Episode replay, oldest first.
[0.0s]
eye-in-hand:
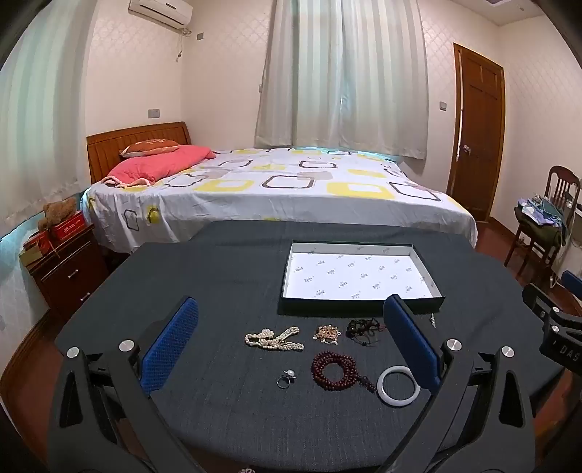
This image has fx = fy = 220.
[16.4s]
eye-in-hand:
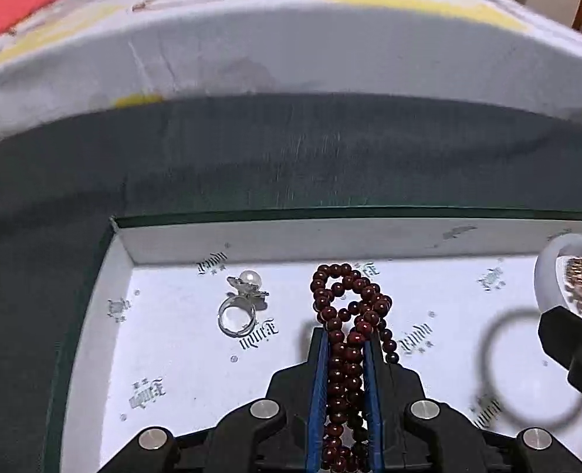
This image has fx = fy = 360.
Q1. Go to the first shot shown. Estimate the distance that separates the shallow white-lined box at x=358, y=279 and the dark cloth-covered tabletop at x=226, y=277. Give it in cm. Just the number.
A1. 30.1

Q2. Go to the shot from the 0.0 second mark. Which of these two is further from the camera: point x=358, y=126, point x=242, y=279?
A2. point x=358, y=126

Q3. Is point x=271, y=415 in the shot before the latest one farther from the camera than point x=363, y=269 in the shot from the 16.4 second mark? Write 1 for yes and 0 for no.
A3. 1

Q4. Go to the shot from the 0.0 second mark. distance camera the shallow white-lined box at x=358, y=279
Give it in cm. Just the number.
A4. 48.4

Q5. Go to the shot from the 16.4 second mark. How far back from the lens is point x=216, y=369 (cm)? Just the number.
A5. 15.1

